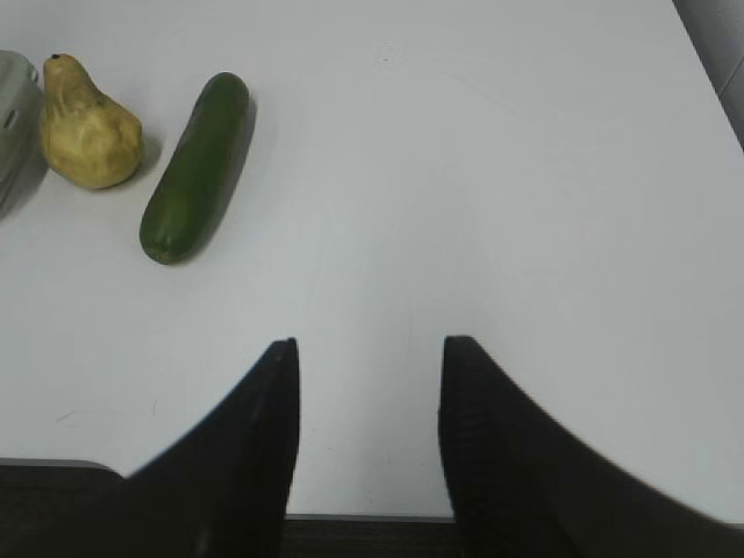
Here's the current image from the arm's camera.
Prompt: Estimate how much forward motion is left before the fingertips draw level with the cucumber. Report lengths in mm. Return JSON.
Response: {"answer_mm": 290}

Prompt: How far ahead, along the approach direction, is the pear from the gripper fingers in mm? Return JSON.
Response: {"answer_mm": 297}

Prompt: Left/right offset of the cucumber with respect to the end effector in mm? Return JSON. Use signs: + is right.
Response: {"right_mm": -115}

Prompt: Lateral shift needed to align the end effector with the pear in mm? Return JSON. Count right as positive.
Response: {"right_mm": -185}

